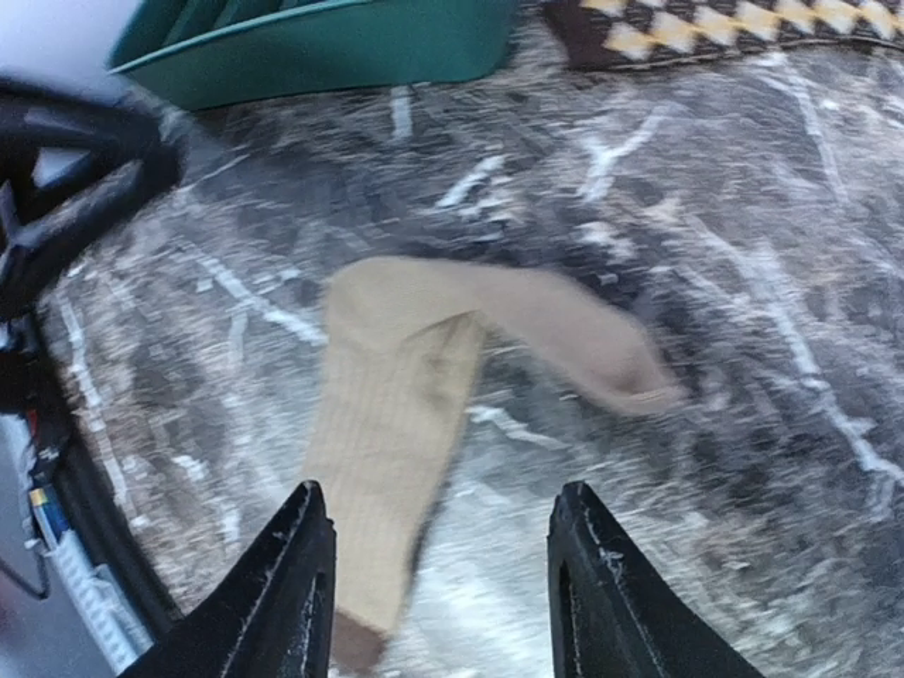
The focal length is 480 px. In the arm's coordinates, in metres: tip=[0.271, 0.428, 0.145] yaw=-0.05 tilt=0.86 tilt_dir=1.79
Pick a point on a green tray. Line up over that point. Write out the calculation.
Green tray: pixel (202, 52)
Where the gripper would land: (535, 470)
Gap right in the image ≈ -0.173 m
Gap up in the image ≈ 0.237 m
Image right, in the arm's axes = (cos(yaw), sin(yaw)) = (cos(-0.05), sin(-0.05)) = (0.999, -0.050)
Image up, in the arm's axes = (-sin(yaw), cos(yaw)) = (0.050, 0.999)
Move = gap right × image right + gap up × image up = -0.173 × (0.999, -0.050) + 0.237 × (0.050, 0.999) = (-0.161, 0.245) m
Goal = tip + move = (0.271, 0.428) + (-0.161, 0.245) = (0.110, 0.673) m
Distance to move = √((-0.161)² + 0.245²) = 0.293 m
Lined up before moving (within 0.02 m)? 0.293 ≥ 0.02, so no
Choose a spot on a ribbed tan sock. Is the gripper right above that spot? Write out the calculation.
Ribbed tan sock: pixel (410, 321)
Where the gripper would land: (535, 470)
Gap right in the image ≈ -0.057 m
Gap up in the image ≈ 0.069 m
Image right, in the arm's axes = (cos(yaw), sin(yaw)) = (cos(-0.05), sin(-0.05)) = (0.999, -0.050)
Image up, in the arm's axes = (-sin(yaw), cos(yaw)) = (0.050, 0.999)
Move = gap right × image right + gap up × image up = -0.057 × (0.999, -0.050) + 0.069 × (0.050, 0.999) = (-0.053, 0.072) m
Goal = tip + move = (0.271, 0.428) + (-0.053, 0.072) = (0.218, 0.500) m
Distance to move = √((-0.053)² + 0.072²) = 0.089 m
Lined up (within 0.02 m)? 0.089 ≥ 0.02, so no
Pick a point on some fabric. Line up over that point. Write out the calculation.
Fabric: pixel (608, 34)
Where the gripper would land: (535, 470)
Gap right in the image ≈ 0.060 m
Gap up in the image ≈ 0.225 m
Image right, in the arm's axes = (cos(yaw), sin(yaw)) = (cos(-0.05), sin(-0.05)) = (0.999, -0.050)
Image up, in the arm's axes = (-sin(yaw), cos(yaw)) = (0.050, 0.999)
Move = gap right × image right + gap up × image up = 0.060 × (0.999, -0.050) + 0.225 × (0.050, 0.999) = (0.071, 0.222) m
Goal = tip + move = (0.271, 0.428) + (0.071, 0.222) = (0.342, 0.650) m
Distance to move = √(0.071² + 0.222²) = 0.233 m
Lined up before moving (within 0.02 m)? 0.233 ≥ 0.02, so no
